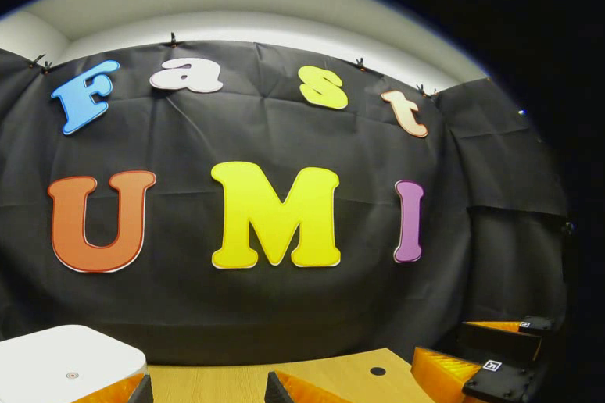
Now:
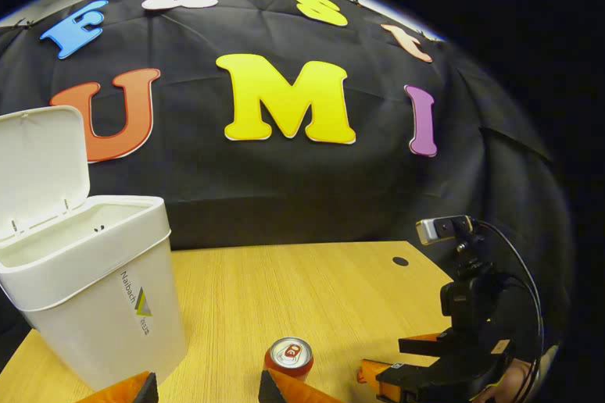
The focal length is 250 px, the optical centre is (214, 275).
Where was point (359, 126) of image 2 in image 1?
[344, 244]
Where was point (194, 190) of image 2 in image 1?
[178, 315]
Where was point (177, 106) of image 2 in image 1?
[169, 221]
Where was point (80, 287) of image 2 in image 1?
out of view
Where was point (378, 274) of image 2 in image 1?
[353, 387]
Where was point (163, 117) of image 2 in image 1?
[154, 233]
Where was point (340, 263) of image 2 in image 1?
[317, 382]
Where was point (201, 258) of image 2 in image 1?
[180, 376]
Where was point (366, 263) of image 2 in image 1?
[343, 377]
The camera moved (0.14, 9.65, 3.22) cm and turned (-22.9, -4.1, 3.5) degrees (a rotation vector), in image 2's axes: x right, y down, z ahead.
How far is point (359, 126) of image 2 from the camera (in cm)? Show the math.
Match in image 1: (344, 244)
Lens distortion: too large to triangulate
Depth ~ 44.4 cm
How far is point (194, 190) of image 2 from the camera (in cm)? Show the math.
Match in image 1: (178, 315)
Lens distortion: too large to triangulate
Depth ~ 55.8 cm
